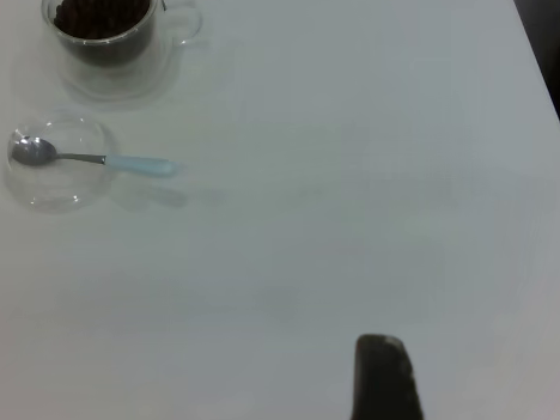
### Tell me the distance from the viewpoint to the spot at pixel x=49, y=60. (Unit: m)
Roughly 0.628 m from the viewpoint.

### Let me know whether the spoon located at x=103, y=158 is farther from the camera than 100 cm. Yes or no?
no

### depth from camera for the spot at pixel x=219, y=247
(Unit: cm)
Roughly 53.4 cm.

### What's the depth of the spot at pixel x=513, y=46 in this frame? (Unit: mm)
About 633 mm from the camera.

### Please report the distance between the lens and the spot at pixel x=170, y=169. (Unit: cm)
Estimated at 53.1 cm.

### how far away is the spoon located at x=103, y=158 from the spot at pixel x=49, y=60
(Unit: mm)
Estimated: 125 mm.

